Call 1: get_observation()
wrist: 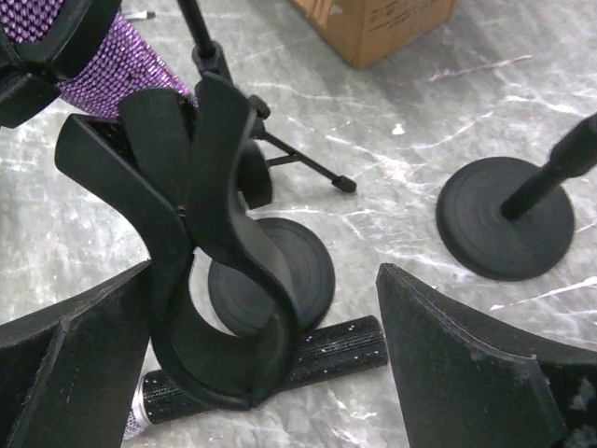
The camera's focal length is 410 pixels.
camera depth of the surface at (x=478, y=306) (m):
0.338
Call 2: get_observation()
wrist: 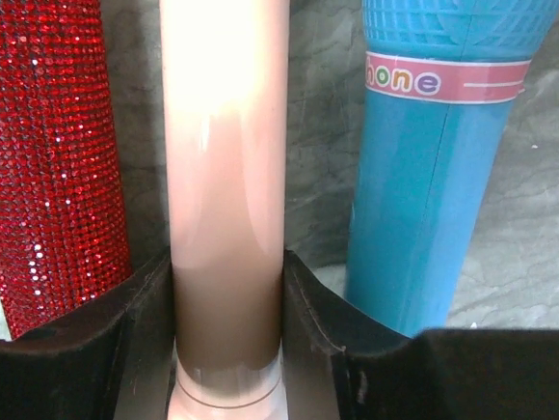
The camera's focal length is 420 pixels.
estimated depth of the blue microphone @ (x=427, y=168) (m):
0.105
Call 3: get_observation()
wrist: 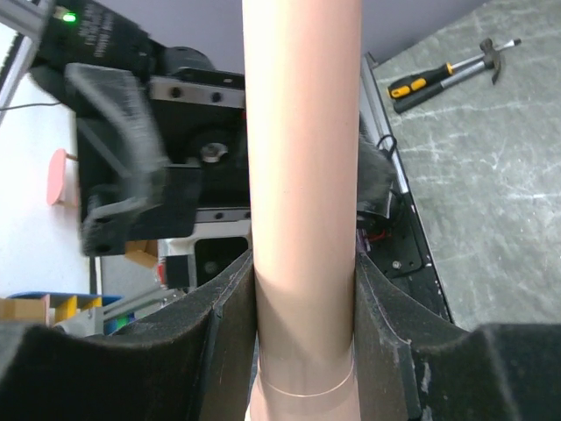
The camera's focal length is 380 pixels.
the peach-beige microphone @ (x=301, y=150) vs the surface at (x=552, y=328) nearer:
surface at (x=552, y=328)
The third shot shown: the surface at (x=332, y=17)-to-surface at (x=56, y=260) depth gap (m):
2.307
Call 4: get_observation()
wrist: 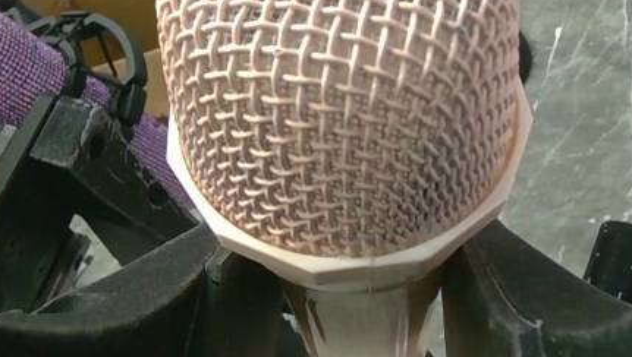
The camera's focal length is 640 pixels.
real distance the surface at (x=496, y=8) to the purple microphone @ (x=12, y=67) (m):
0.249
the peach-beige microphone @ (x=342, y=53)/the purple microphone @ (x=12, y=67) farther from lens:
purple microphone
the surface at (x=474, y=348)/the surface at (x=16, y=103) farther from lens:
surface at (x=16, y=103)
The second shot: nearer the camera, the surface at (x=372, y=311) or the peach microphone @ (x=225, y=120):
peach microphone @ (x=225, y=120)
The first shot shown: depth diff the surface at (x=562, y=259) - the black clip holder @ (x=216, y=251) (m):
0.234
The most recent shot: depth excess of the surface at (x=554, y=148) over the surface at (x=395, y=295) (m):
0.388
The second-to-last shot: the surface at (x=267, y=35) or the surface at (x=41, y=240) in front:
surface at (x=267, y=35)
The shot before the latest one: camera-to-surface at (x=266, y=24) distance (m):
0.097
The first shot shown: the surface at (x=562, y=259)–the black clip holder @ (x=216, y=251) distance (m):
0.338
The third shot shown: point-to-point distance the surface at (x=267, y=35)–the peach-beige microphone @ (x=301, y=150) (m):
0.030
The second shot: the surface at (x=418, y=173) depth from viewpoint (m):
0.106
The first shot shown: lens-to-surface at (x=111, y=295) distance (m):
0.109
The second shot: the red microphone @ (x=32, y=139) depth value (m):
0.098
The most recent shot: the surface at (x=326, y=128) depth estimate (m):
0.068
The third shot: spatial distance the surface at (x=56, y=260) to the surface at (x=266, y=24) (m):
2.678
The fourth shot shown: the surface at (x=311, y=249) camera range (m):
0.081
